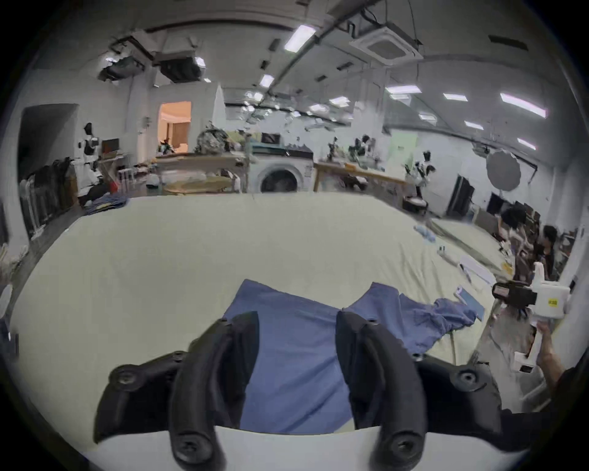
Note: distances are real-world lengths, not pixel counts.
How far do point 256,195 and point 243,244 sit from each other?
21.15 inches

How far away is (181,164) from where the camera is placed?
1213mm

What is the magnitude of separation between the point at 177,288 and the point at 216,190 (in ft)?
4.467

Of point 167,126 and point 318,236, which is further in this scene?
point 167,126

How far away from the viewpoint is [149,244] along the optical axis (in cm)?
41.9

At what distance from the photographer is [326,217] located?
0.806 meters

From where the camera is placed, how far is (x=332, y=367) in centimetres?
23.6

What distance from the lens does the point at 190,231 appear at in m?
0.535

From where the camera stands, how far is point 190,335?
0.240m

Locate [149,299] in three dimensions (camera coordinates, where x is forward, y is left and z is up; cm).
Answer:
(27.2, 30.8, -13.6)

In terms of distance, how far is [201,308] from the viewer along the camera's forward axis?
29.7 cm

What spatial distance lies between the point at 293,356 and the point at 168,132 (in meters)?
7.089

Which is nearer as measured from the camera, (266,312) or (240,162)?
(266,312)

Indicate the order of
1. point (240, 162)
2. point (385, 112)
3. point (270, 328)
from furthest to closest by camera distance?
point (385, 112)
point (240, 162)
point (270, 328)

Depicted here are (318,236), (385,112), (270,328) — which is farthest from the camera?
(385,112)

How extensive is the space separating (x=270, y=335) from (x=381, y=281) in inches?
13.53

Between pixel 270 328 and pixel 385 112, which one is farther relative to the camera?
pixel 385 112

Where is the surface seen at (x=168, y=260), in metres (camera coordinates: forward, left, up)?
(0.387, 0.337, -0.067)

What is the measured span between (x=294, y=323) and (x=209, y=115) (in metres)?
6.565

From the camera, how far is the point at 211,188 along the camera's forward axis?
150.3 cm

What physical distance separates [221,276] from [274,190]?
4.344 feet

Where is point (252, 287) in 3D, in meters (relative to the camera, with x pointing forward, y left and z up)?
(0.365, 0.092, -0.114)

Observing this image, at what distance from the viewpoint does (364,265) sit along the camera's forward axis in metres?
0.510
